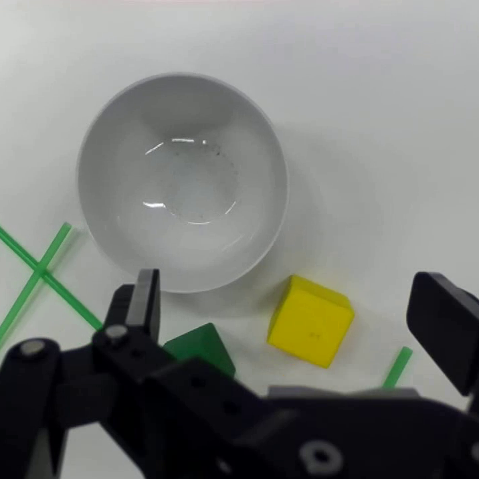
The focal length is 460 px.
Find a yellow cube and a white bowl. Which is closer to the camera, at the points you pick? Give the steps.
Yellow cube: pixel (313, 316), depth ≈ 34.2 cm
White bowl: pixel (182, 169), depth ≈ 39.0 cm
Comparison: 34.2 < 39.0
Closer: yellow cube
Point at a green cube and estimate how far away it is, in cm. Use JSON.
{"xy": [197, 343], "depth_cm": 36.8}
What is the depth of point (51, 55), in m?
0.409
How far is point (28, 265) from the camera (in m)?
0.440
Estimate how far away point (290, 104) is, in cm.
37.4
